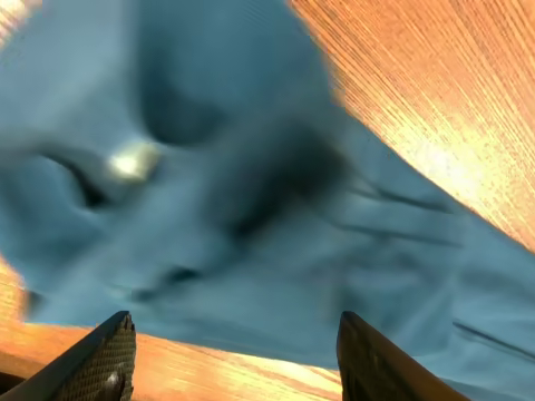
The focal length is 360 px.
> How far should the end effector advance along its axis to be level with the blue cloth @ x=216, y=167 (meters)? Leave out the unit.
0.105
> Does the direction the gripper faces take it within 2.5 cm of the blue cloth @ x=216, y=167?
yes
